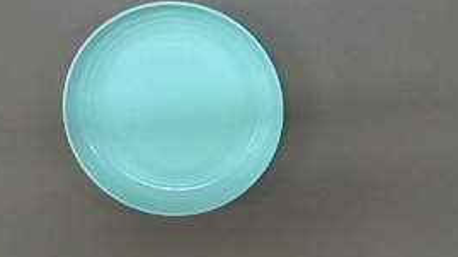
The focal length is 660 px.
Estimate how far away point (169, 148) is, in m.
0.62
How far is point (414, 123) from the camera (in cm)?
61.4
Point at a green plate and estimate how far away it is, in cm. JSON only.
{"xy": [171, 108], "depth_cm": 61.2}
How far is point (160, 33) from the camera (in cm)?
59.7
